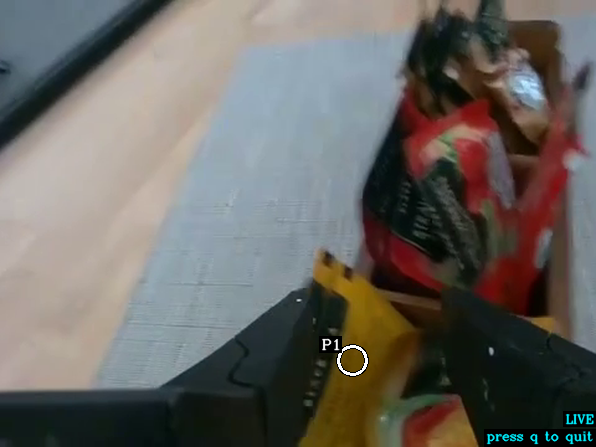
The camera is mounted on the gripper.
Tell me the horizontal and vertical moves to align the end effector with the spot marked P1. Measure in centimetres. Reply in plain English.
Adjust 0.5 cm left and 2.3 cm down.
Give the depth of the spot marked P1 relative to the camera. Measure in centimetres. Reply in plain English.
I'd estimate 12.1 cm.
